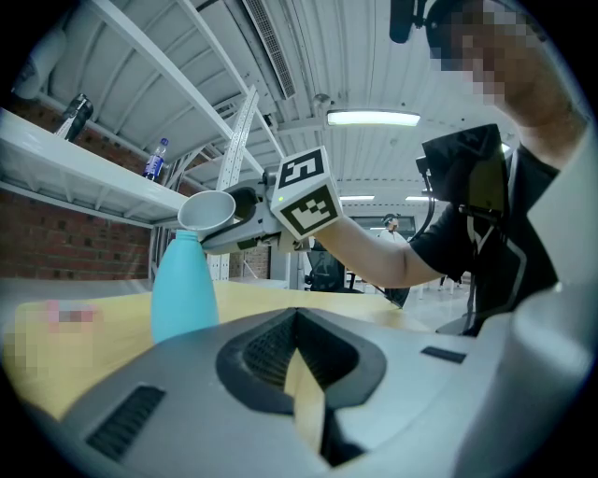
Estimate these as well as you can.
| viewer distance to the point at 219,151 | 46 inches |
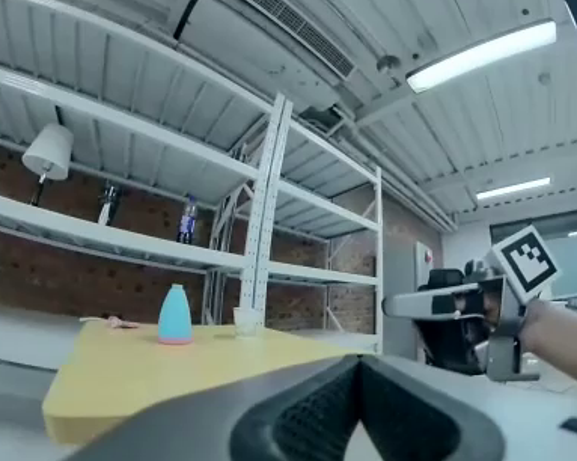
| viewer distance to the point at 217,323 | 56 inches |
